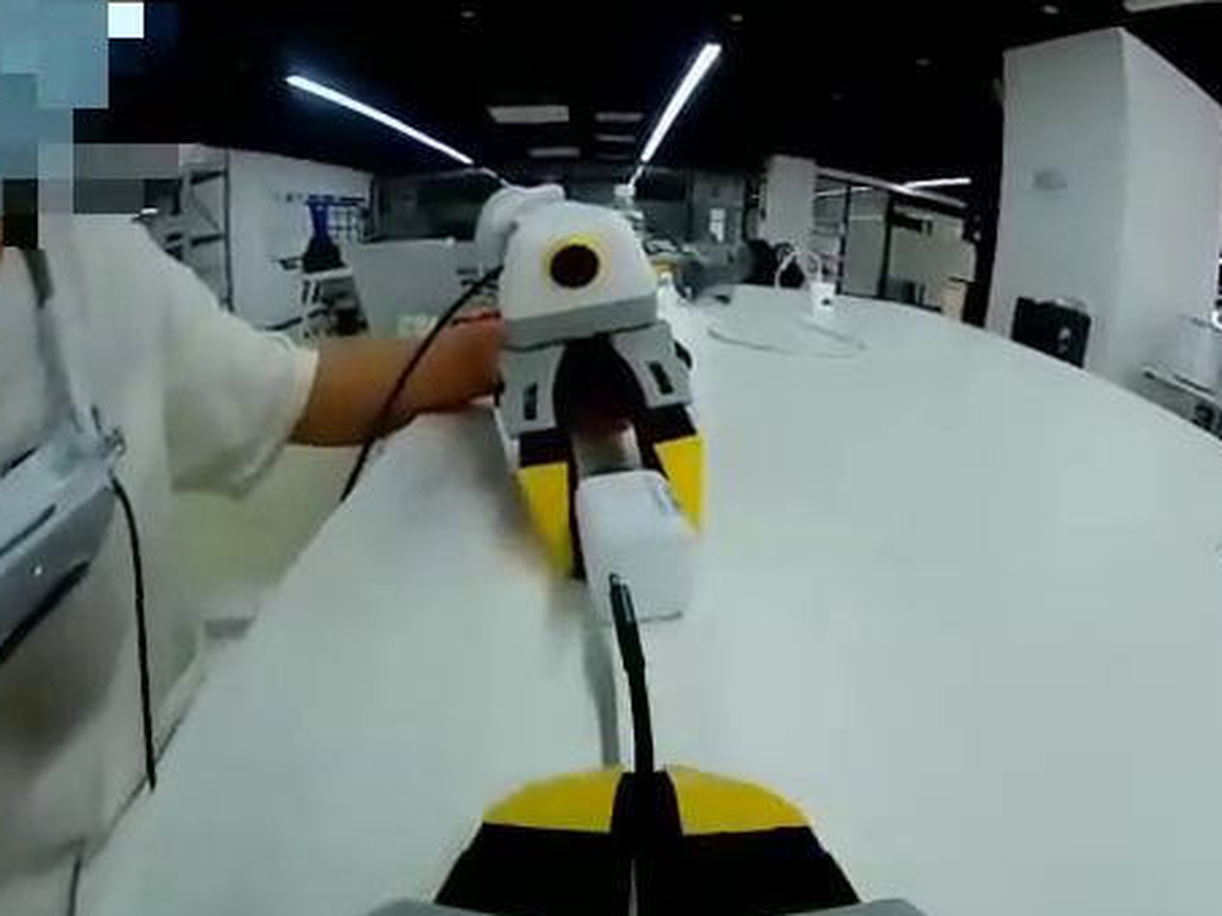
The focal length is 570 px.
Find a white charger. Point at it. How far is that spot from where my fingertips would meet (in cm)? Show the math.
Where the fingertips would meet: pixel (690, 755), depth ≈ 12.8 cm
White charger: pixel (632, 527), depth ≈ 18.6 cm
Ahead = object depth − fingertip depth = 18.6 − 12.8 = 5.8 cm
Right of the fingertips ≈ -1.5 cm
Down from the fingertips ≈ -5.4 cm
Distance = √(ahead² + right² + down²) = √(5.8² + (-1.5)² + (-5.4)²) = 8.1 cm
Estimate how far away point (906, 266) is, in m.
5.289
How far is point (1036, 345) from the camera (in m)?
2.224
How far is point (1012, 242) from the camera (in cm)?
251.9
